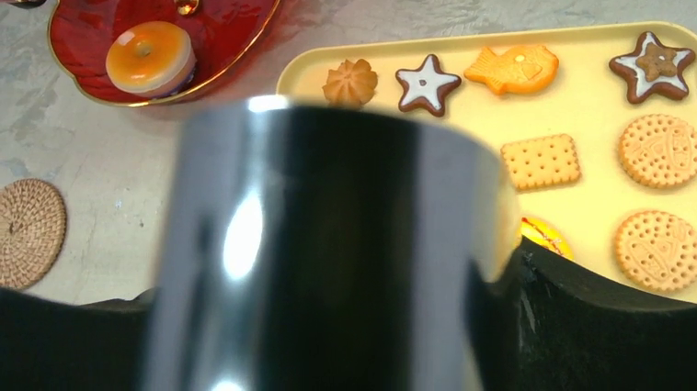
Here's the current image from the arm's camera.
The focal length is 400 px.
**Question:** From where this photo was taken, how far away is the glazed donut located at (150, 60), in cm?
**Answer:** 32.0

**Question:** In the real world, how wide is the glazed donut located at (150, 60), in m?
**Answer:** 0.071

